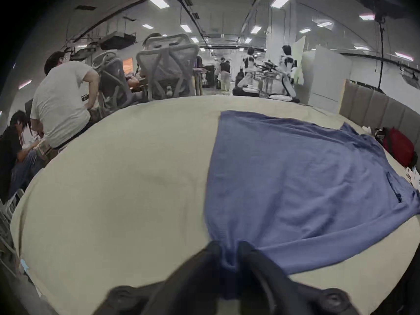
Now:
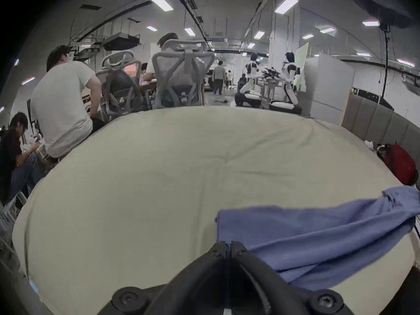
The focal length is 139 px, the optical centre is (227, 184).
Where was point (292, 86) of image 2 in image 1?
[289, 78]
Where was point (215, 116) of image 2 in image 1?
[212, 104]
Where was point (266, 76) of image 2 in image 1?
[264, 70]
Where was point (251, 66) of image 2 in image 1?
[248, 60]
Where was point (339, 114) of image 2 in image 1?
[337, 105]
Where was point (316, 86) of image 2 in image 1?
[314, 78]
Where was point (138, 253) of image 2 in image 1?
[129, 213]
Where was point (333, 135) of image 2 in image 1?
[330, 121]
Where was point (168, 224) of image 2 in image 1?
[162, 185]
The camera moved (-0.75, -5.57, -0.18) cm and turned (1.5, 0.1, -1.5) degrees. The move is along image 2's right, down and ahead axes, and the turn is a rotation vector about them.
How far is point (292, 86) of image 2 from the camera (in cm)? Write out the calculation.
Match in image 1: (289, 78)
Lens distortion: too large to triangulate
Estimated depth ≈ 226.8 cm
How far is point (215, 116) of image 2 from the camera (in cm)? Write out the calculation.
Match in image 1: (212, 104)
Lens distortion: too large to triangulate
Estimated depth ≈ 65.9 cm
